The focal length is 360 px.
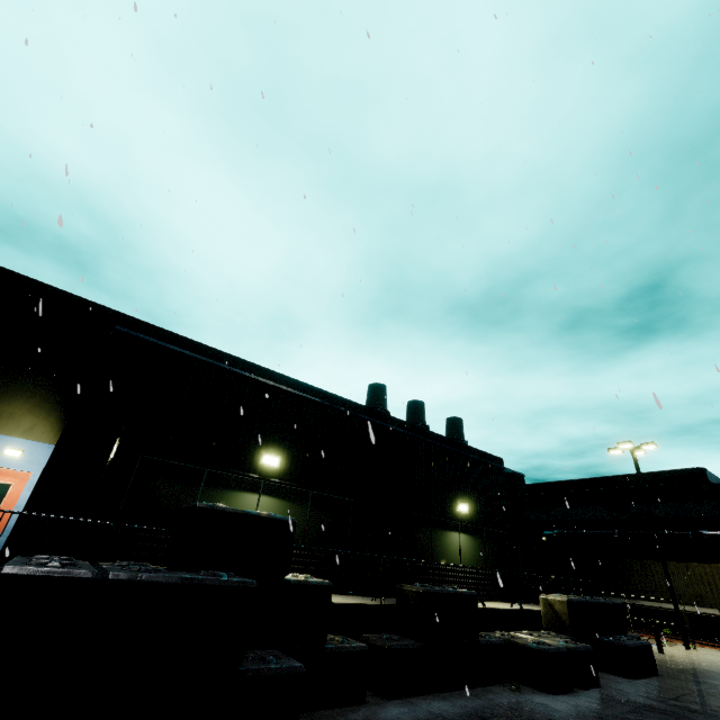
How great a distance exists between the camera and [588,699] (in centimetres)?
813

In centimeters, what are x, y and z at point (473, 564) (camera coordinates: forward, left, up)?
(1331, -418, -755)

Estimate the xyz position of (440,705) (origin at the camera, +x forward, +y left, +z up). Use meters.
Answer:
(6.78, -1.52, -6.52)

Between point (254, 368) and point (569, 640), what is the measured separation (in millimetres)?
15850

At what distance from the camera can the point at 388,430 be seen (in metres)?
12.6

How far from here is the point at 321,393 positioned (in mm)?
20531

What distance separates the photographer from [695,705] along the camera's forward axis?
847 cm

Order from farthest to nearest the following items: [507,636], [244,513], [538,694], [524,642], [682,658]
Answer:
[682,658]
[507,636]
[524,642]
[538,694]
[244,513]

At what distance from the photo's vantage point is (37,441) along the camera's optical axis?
13.0 metres

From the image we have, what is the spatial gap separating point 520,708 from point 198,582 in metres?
6.99

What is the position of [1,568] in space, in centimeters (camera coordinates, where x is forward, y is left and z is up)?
(380, 378, -220)

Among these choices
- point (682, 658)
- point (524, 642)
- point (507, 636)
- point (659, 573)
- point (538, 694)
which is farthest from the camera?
point (659, 573)

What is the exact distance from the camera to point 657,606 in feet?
76.2

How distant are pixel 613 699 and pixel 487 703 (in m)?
3.66

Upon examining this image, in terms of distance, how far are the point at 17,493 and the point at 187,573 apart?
38.3 ft

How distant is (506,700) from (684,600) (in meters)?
24.3

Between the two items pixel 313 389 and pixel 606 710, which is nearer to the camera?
pixel 606 710

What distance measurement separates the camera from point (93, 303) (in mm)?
15023

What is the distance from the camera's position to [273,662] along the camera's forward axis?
17.1 ft

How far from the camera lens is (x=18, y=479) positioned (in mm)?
12477

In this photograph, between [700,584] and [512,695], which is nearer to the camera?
[512,695]

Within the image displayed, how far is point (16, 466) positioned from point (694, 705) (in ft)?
67.8
